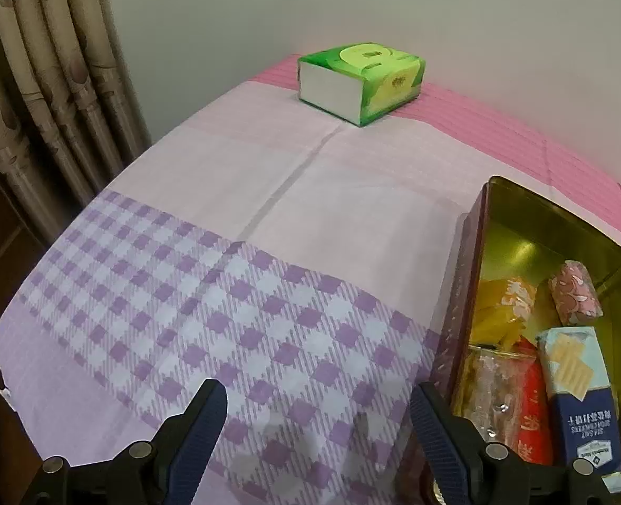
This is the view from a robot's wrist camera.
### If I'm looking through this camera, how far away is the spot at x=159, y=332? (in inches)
About 7 inches.

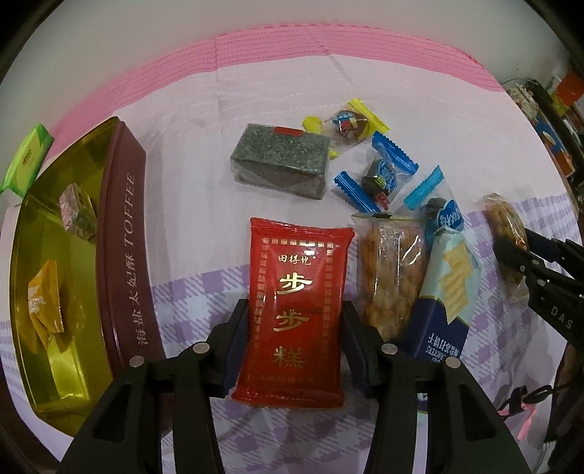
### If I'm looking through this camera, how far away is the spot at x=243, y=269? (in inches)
About 5 inches.

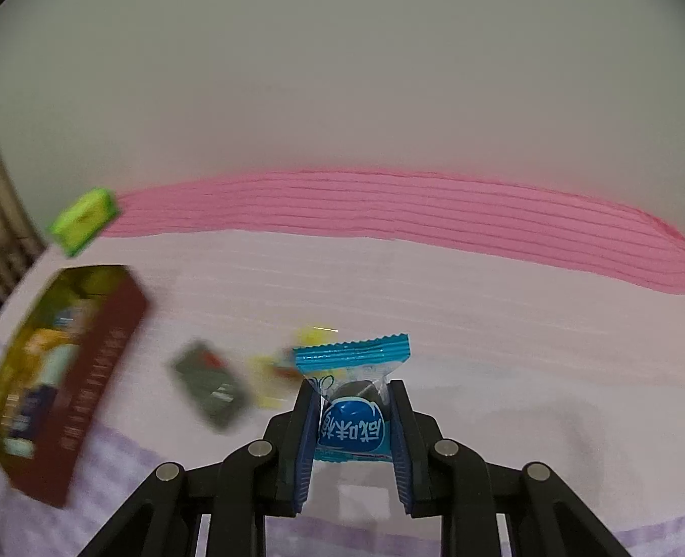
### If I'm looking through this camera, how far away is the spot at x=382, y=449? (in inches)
About 4 inches.

